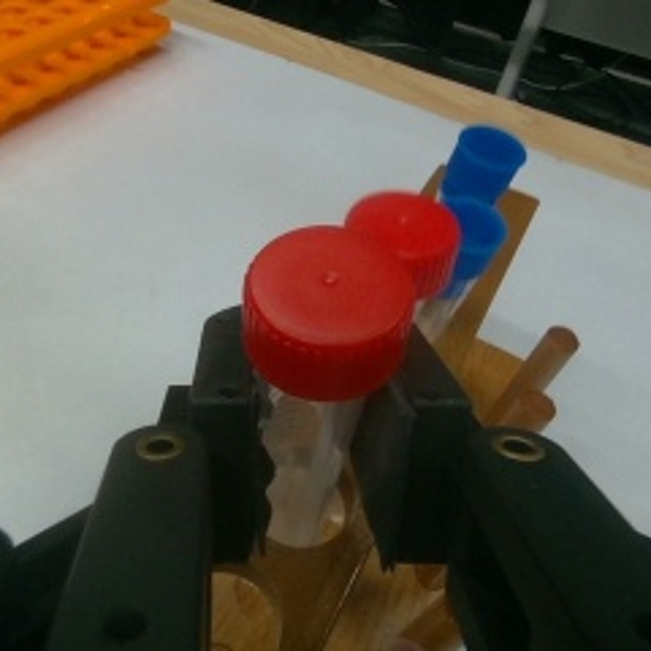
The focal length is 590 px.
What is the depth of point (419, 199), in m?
0.106
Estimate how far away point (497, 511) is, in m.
0.062
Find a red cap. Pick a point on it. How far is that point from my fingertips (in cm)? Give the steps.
Where the fingertips would meet: at (292, 359), depth ≈ 11.2 cm
Red cap: at (329, 291), depth ≈ 7.4 cm
Ahead = object depth - fingertip depth = 7.4 - 11.2 = -3.8 cm
Right of the fingertips ≈ 0.2 cm
Down from the fingertips ≈ -1.1 cm
Distance = sqrt(ahead^2 + right^2 + down^2) = sqrt((-3.8)^2 + 0.2^2 + (-1.1)^2) = 4.0 cm
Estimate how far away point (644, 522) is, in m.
0.210
